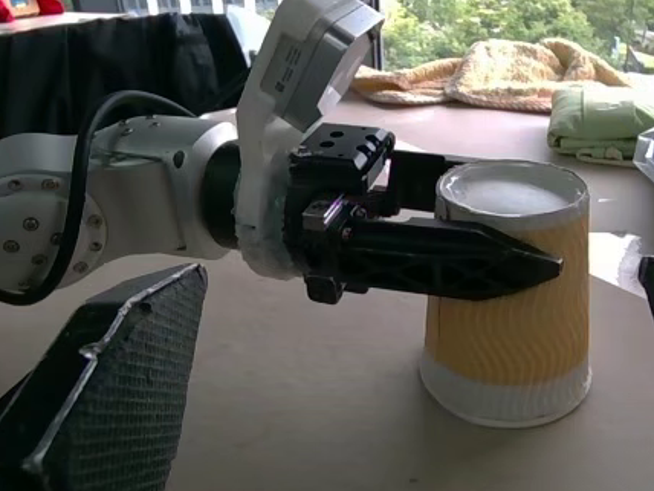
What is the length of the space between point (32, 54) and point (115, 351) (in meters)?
1.160

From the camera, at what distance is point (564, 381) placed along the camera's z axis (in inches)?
8.70

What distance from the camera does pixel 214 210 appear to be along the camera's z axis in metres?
0.239

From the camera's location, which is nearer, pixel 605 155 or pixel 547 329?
pixel 547 329

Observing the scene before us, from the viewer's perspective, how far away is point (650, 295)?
94mm

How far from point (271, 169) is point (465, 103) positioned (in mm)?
449

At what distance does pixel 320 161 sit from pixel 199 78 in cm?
93.2

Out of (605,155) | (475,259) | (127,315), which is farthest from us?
(605,155)

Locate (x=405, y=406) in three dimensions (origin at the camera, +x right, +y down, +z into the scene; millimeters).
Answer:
(32, 65, 247)

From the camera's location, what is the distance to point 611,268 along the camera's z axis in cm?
32.2

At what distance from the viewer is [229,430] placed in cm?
24.5

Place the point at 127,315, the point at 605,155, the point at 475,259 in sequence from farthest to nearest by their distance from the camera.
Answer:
1. the point at 605,155
2. the point at 475,259
3. the point at 127,315

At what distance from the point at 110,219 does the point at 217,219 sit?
0.143ft

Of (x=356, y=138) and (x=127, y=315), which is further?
(x=356, y=138)

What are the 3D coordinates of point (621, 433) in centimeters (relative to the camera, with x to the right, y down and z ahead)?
(10.9, 6.9, 22.0)

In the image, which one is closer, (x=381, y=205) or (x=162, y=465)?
(x=162, y=465)

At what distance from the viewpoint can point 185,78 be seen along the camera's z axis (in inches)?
41.83

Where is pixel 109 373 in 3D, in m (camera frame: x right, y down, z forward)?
(-0.024, 0.014, 0.071)

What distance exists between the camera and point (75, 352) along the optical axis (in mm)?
71

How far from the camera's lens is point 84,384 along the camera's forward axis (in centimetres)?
6.7

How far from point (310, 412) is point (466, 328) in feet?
0.240

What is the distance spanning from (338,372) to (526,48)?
20.34 inches

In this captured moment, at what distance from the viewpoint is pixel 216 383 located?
272 millimetres
